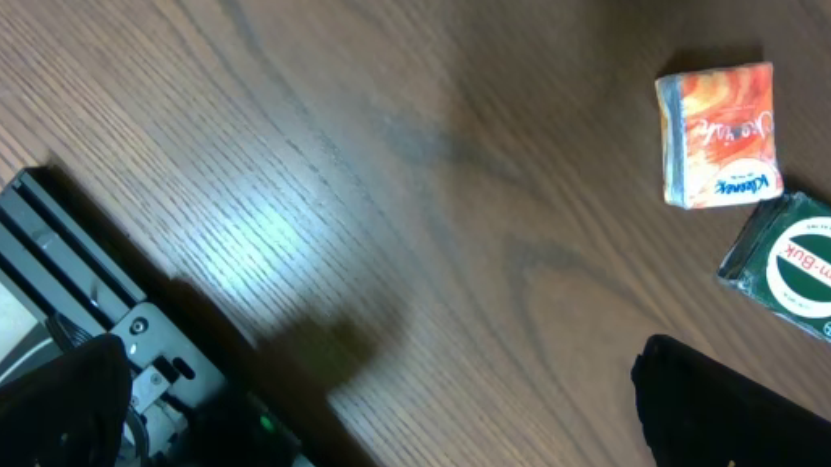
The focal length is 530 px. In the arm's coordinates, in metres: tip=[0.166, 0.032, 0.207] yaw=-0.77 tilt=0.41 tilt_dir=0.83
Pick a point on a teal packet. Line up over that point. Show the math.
Teal packet: pixel (805, 260)
Spot straight below the gripper: (380, 220)
Offset right in the picture ≈ 0.232 m
Offset up in the picture ≈ -0.016 m
Picture right, in the arm's axes = (cos(yaw), sin(yaw)) = (cos(-0.77), sin(-0.77)) = (0.718, -0.696)
Picture up, in the arm's axes = (-sin(yaw), cos(yaw)) = (0.696, 0.718)
Move = offset right × picture right + offset up × picture up = 0.232 × (0.718, -0.696) + (-0.016) × (0.696, 0.718) = (0.155, -0.173) m
New position = tip + move = (0.166, 0.032) + (0.155, -0.173) = (0.321, -0.141) m
Length of the move = √(0.155² + (-0.173)²) = 0.232 m
Lined up before moving (within 0.02 m)? 0.232 ≥ 0.02, so no
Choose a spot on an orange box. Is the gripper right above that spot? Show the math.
Orange box: pixel (717, 102)
Spot straight below the gripper: (380, 220)
Offset right in the picture ≈ 0.174 m
Offset up in the picture ≈ 0.068 m
Picture right, in the arm's axes = (cos(yaw), sin(yaw)) = (cos(-0.77), sin(-0.77)) = (0.718, -0.696)
Picture up, in the arm's axes = (-sin(yaw), cos(yaw)) = (0.696, 0.718)
Move = offset right × picture right + offset up × picture up = 0.174 × (0.718, -0.696) + 0.068 × (0.696, 0.718) = (0.172, -0.072) m
New position = tip + move = (0.166, 0.032) + (0.172, -0.072) = (0.338, -0.040) m
Length of the move = √(0.172² + (-0.072)²) = 0.186 m
Lined up (within 0.02 m)? 0.186 ≥ 0.02, so no
